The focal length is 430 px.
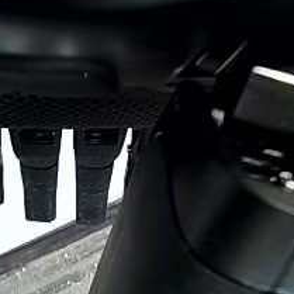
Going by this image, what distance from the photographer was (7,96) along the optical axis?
0.226 ft

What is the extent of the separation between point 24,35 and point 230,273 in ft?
0.131

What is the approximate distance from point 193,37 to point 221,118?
0.011 meters

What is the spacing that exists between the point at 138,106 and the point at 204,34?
29 mm

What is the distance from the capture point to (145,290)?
63mm

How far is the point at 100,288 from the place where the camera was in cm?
7.4

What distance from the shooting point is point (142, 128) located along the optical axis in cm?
9.1

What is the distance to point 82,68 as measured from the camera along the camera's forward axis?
0.058 meters

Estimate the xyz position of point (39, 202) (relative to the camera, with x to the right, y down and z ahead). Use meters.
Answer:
(-0.039, 0.020, 0.150)

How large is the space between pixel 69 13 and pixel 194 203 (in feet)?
0.093

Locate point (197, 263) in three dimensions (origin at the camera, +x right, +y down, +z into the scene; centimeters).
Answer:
(0.7, 1.6, 5.9)

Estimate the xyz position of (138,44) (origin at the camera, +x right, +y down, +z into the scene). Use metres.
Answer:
(-0.001, -0.013, 0.056)

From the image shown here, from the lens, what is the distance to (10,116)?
0.277ft

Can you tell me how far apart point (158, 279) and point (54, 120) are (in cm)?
4.0

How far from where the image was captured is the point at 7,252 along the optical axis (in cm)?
54.7

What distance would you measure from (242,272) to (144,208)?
0.052 ft

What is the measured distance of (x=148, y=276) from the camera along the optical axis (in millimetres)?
63

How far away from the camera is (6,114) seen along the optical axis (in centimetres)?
8.3
